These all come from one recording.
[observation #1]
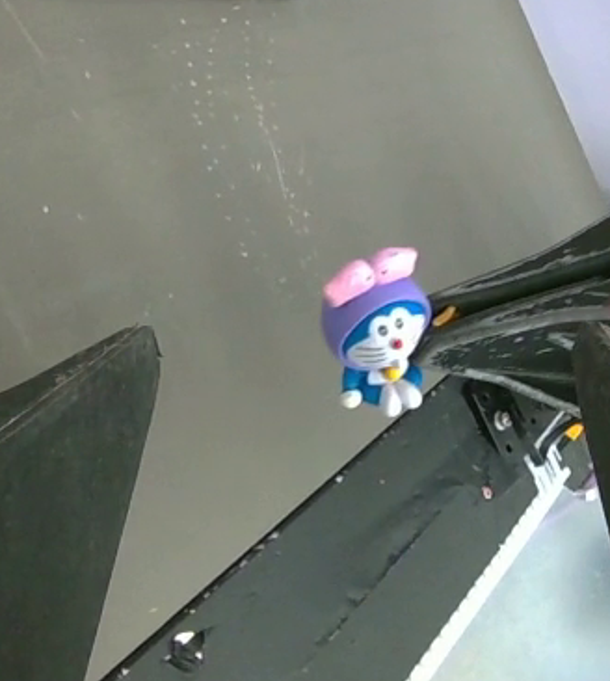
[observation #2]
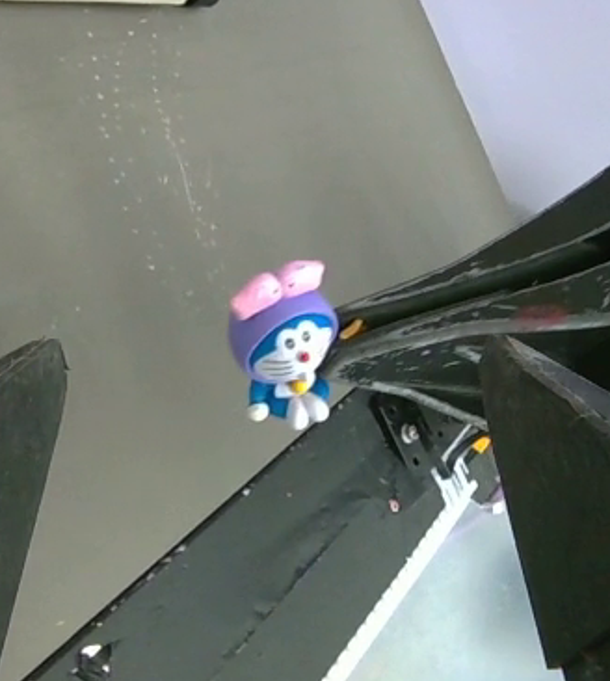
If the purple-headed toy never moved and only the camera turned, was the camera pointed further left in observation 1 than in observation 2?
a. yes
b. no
a
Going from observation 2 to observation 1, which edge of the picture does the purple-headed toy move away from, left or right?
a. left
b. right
a
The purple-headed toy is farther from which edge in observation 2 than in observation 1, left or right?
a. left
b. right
b
